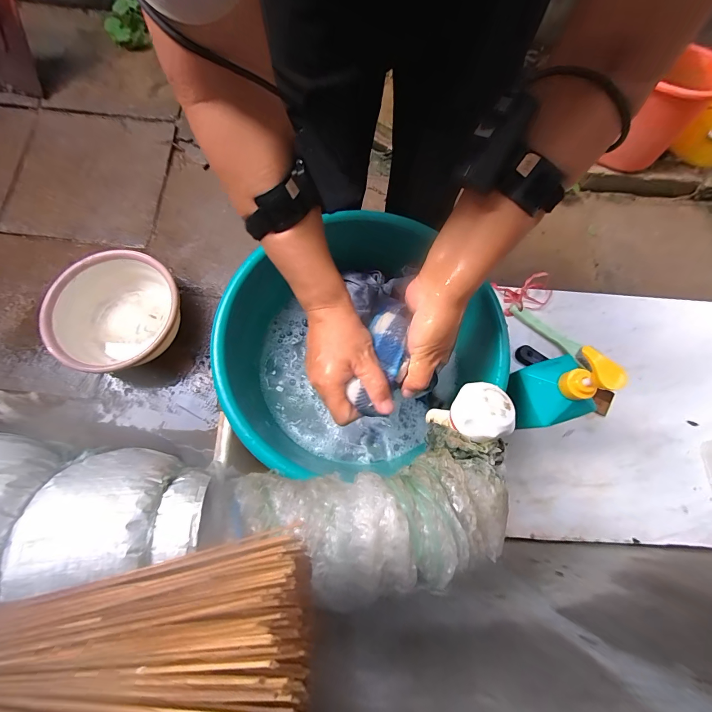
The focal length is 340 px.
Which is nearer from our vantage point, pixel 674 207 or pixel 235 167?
pixel 235 167

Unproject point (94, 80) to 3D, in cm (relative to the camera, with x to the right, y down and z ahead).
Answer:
(-104.3, -109.9, 133.5)

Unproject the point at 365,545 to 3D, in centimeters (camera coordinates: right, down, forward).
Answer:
(0.6, 11.5, 20.3)

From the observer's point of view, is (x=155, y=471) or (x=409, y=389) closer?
(x=155, y=471)

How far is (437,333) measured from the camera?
0.326 meters

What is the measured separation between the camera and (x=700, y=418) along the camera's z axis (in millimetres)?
606

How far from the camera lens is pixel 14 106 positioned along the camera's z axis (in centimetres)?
127.6

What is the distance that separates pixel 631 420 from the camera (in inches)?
24.24

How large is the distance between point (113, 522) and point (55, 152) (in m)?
1.676

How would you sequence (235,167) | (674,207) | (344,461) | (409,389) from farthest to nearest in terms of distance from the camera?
(674,207)
(344,461)
(409,389)
(235,167)

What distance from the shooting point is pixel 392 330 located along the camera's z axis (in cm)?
35.2

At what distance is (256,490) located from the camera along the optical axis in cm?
21.1

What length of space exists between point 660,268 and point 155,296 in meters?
1.659

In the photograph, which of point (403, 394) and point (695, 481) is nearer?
point (403, 394)

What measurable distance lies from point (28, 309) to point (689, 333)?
171.3 cm

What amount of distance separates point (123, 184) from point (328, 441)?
1313 millimetres

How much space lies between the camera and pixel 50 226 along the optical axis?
1.153m

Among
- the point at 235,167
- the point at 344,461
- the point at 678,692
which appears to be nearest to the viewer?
the point at 678,692

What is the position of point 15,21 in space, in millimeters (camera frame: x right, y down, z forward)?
(-1241, -1217, 1220)

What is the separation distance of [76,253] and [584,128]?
4.671 ft

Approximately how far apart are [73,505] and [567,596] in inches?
15.52

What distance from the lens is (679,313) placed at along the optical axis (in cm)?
67.0

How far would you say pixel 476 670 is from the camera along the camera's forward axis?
0.184 m
